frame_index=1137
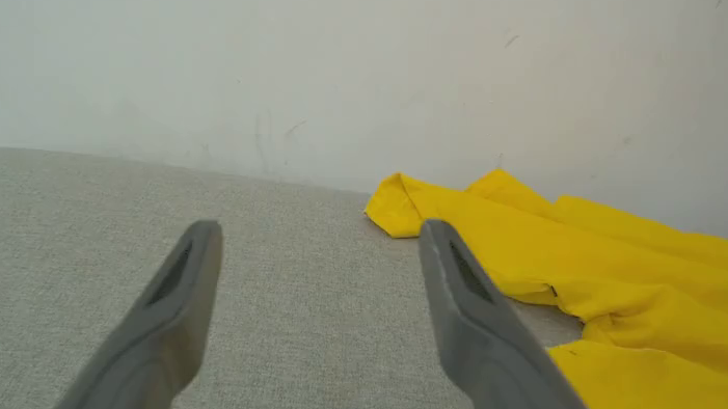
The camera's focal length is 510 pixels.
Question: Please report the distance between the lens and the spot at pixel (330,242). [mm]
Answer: 349

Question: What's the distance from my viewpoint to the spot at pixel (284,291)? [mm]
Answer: 296

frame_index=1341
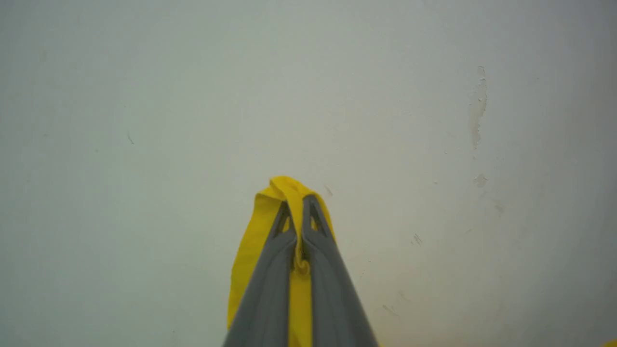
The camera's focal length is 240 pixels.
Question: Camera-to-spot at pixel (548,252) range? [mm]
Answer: 299

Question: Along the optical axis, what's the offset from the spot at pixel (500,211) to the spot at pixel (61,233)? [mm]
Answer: -61

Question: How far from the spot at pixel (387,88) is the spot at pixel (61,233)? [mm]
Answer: 366

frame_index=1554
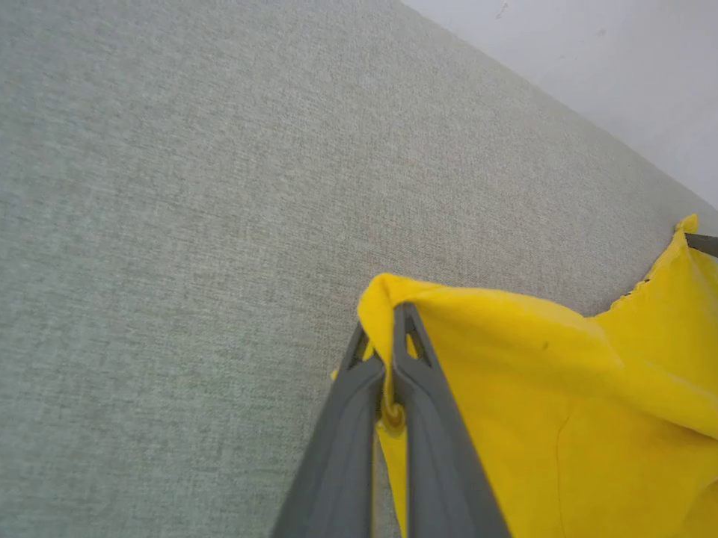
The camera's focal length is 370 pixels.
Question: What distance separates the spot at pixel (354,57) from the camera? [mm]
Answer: 223

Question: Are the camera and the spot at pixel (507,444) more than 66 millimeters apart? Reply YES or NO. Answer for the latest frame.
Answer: YES

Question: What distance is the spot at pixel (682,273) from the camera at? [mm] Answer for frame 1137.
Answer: 325

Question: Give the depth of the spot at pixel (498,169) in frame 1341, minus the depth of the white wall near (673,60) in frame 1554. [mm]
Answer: -140

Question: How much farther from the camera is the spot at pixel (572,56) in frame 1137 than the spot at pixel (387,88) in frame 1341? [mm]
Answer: 241

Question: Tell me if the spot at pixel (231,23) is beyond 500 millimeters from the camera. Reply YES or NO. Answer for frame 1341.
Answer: NO

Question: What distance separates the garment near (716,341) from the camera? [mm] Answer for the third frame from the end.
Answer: 283

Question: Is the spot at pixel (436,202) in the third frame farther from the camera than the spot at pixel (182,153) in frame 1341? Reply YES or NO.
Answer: NO

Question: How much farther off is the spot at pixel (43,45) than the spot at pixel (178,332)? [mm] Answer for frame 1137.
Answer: 407

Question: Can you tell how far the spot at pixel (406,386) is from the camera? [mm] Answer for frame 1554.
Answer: 74

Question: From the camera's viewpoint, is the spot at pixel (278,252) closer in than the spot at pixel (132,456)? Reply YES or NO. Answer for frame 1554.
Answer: NO

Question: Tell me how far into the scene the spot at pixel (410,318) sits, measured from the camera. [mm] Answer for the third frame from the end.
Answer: 293

